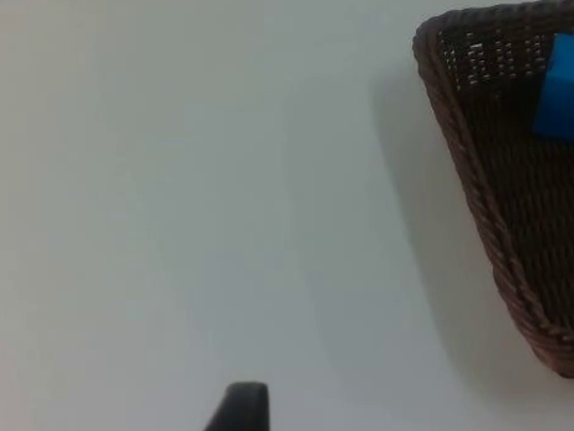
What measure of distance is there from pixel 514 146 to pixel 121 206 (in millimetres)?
285

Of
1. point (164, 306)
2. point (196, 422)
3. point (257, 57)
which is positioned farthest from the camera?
point (257, 57)

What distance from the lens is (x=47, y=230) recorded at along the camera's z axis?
53.5cm

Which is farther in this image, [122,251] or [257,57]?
[257,57]

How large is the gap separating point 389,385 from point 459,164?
0.140 m

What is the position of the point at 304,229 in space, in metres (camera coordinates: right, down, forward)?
(0.012, 0.009, 0.522)

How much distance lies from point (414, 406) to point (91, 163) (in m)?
0.303

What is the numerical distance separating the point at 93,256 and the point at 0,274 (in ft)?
0.202

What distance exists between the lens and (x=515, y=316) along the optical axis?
398mm

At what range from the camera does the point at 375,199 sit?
0.537 metres

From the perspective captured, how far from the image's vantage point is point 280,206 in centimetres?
53.7

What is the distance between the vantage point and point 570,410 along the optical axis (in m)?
0.424

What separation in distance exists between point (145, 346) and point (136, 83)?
26.0 centimetres

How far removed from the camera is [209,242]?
0.519 metres

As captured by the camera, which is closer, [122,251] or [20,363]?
[20,363]

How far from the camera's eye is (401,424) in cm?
42.4

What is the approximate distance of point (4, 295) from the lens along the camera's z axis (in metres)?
0.500

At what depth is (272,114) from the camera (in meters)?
0.602

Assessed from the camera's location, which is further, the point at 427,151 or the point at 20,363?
the point at 427,151

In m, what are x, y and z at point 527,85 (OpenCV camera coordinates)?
(0.182, -0.098, 0.578)

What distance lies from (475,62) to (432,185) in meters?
0.103

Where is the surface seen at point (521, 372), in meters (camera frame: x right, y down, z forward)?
(0.136, 0.091, 0.442)

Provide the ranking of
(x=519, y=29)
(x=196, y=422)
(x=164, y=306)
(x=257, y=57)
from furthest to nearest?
(x=257, y=57), (x=519, y=29), (x=164, y=306), (x=196, y=422)
